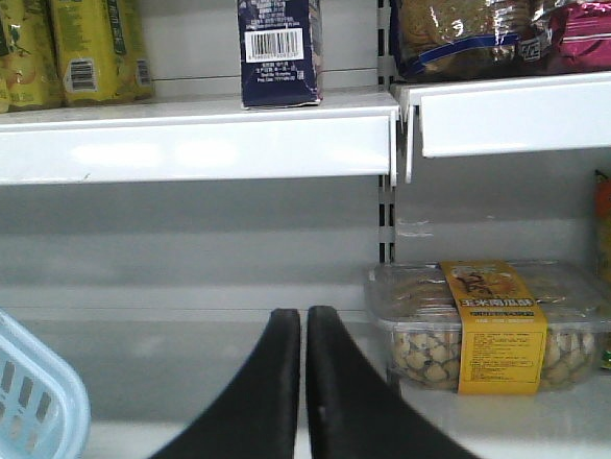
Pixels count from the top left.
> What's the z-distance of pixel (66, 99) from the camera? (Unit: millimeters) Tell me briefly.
Roughly 488 millimetres.
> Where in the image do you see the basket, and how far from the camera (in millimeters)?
(14, 412), 376 millimetres
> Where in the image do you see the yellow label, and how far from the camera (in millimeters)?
(488, 333), 474 millimetres
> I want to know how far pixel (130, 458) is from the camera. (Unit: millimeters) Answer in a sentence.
That's 467 millimetres.
